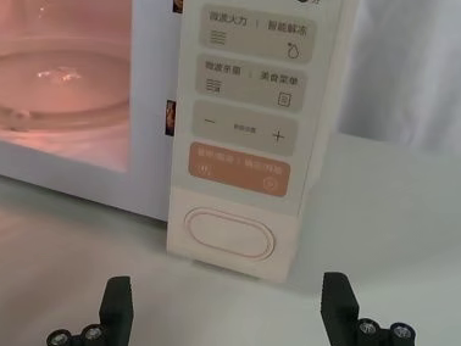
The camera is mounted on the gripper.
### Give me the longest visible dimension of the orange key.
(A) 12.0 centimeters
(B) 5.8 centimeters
B

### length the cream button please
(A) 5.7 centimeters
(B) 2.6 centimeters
A

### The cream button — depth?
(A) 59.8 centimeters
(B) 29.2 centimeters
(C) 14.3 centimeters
B

